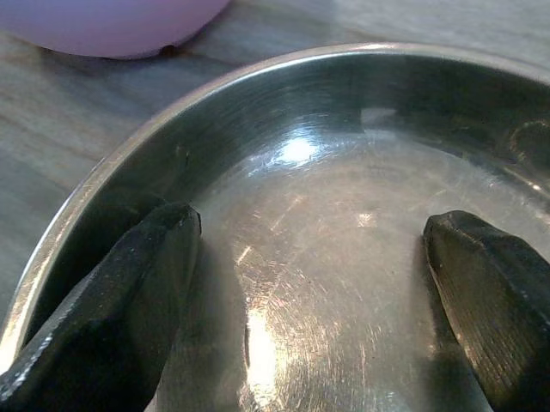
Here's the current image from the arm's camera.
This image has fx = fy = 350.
Q: please estimate depth for point x=145, y=212
In mm, please. Format: JSON
A: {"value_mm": 98}
Q: What's the camera's distance to point x=439, y=78 (mm)? Format: JSON
A: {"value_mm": 106}
Q: Find which of point x=278, y=28 and point x=491, y=210 lies farther from the camera. Format: JSON
A: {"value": "point x=278, y=28"}
Q: camera to point x=283, y=52 distance pls
In mm, please. Format: JSON
A: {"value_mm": 147}
Q: Which has more distance from the camera: point x=506, y=294 or point x=168, y=95? Format: JSON
A: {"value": "point x=168, y=95"}
Q: I want to know how far point x=491, y=210 is from point x=506, y=294. In mm, please. Format: JSON
A: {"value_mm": 52}
